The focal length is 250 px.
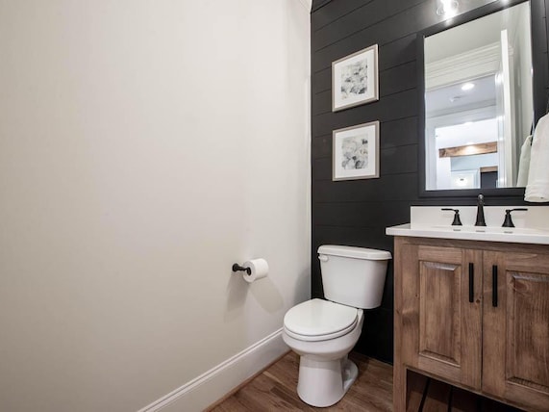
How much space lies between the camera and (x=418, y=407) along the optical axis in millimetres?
1284

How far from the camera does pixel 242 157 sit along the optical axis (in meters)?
1.49

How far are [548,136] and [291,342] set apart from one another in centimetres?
144

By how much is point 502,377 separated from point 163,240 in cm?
143

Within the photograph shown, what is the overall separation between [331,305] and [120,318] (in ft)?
3.65

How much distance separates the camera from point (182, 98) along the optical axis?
3.93 feet

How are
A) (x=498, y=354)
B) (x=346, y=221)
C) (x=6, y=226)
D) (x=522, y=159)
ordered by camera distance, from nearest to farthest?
(x=6, y=226) → (x=498, y=354) → (x=522, y=159) → (x=346, y=221)

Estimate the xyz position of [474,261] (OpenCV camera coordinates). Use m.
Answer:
(0.78, 0.22, 1.00)

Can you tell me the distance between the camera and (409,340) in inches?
44.5

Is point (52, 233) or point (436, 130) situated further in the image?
point (436, 130)

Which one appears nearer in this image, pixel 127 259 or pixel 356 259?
pixel 127 259

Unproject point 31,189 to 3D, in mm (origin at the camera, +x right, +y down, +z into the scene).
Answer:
(-776, -53, 786)

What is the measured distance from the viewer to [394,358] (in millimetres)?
1167

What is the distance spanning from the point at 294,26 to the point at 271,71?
0.52 meters

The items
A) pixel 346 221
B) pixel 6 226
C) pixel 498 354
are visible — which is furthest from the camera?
pixel 346 221

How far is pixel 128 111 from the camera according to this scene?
1.01 m

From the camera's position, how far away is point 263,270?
4.61ft

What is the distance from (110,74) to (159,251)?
0.73m

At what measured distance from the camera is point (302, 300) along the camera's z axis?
6.39ft

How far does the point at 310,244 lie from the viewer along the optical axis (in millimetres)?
2040

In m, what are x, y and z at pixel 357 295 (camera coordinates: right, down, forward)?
(0.49, 0.54, 1.53)

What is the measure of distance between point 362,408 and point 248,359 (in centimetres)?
64

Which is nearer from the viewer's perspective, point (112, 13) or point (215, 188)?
point (112, 13)
